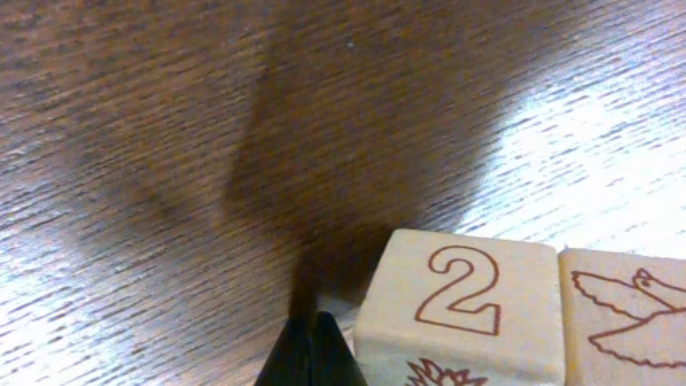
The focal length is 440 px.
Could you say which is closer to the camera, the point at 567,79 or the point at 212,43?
the point at 212,43

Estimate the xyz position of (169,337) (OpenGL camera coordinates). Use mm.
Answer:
(-35, -29, -86)

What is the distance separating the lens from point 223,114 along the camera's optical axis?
70 millimetres

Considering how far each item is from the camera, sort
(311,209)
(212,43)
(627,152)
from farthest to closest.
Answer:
(627,152), (311,209), (212,43)

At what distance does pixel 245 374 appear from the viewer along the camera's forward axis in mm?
98

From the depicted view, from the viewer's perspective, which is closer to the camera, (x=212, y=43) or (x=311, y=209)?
(x=212, y=43)

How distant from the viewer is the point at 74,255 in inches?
2.79

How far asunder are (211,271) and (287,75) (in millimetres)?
40

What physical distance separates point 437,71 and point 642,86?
5.5cm

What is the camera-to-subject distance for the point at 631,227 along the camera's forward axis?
0.125 metres

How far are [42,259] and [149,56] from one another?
0.039 m

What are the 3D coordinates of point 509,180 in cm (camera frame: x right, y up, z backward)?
(3.7, 0.3, -10.0)

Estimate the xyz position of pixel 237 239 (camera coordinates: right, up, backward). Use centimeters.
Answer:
(-2.0, -0.9, -8.1)

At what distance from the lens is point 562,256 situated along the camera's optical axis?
8.5 centimetres

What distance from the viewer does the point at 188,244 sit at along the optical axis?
7.8 cm

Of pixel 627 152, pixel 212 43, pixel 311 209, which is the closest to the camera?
pixel 212 43

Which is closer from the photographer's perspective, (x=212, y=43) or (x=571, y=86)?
(x=212, y=43)

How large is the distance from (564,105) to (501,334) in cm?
5.3

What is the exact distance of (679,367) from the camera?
66 millimetres

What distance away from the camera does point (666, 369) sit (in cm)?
6.6

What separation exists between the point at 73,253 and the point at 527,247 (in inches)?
3.23

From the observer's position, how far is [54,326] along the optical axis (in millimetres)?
75

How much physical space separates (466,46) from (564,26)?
0.072 feet
